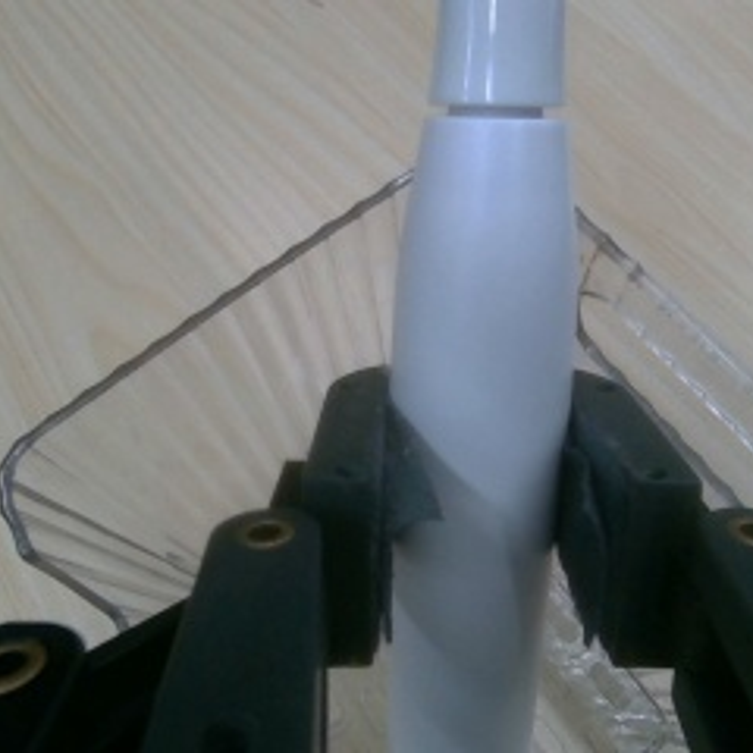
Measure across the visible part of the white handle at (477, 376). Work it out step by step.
True size ≈ 2.3 cm
Edge pixels: (393, 376), (572, 376)
Size in pixels = 572 − 393 = 179 px
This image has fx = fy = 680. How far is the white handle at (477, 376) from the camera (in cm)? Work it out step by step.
Distance from the camera = focal length × true size ÷ size in pixels = 680 × 2.3 ÷ 179 = 8.7 cm
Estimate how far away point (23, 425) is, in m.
0.212
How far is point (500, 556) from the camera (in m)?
0.090
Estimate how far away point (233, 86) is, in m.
0.274
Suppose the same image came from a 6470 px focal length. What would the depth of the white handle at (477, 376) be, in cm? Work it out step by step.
Distance from the camera = focal length × true size ÷ size in pixels = 6470 × 2.3 ÷ 179 = 83.1 cm
